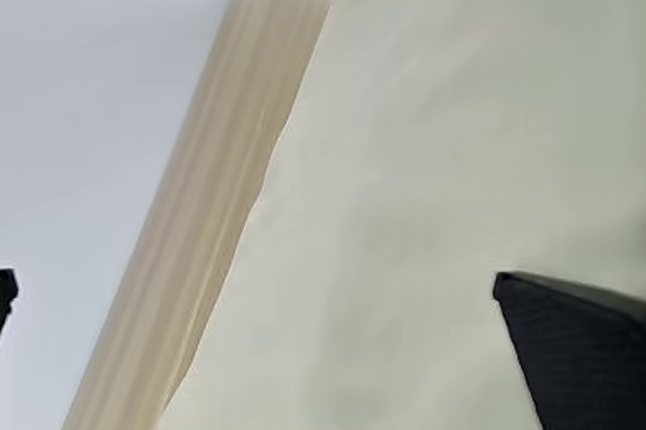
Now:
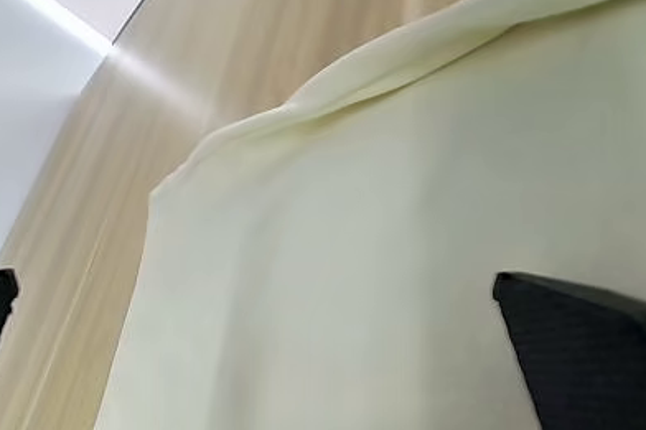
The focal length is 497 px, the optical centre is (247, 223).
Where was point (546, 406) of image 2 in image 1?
on the gripper
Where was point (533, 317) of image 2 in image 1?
on the gripper
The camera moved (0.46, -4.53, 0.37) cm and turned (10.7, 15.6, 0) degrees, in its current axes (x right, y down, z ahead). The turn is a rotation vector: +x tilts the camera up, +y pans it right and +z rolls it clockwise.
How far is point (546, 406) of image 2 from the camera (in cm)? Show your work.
Match in image 1: it moves with the camera, so can't triangulate
Estimated depth ~ 8.4 cm
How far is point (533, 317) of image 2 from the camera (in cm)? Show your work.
Match in image 1: it moves with the camera, so can't triangulate
Estimated depth ~ 8.7 cm
